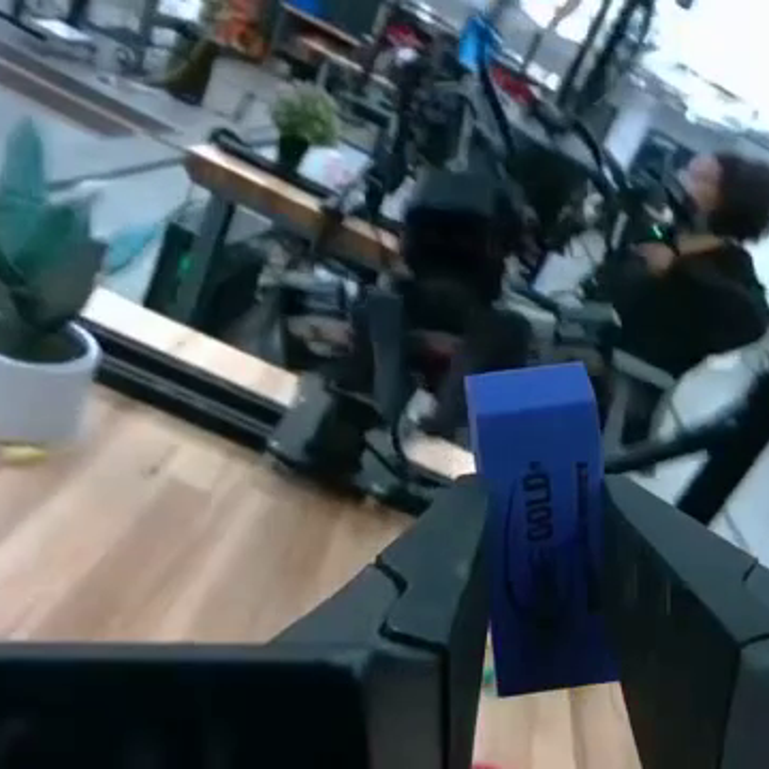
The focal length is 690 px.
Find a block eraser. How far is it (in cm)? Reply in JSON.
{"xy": [537, 524], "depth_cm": 10.0}
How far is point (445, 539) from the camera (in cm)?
8.0
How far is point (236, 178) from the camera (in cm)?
165.0
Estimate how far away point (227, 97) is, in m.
5.053
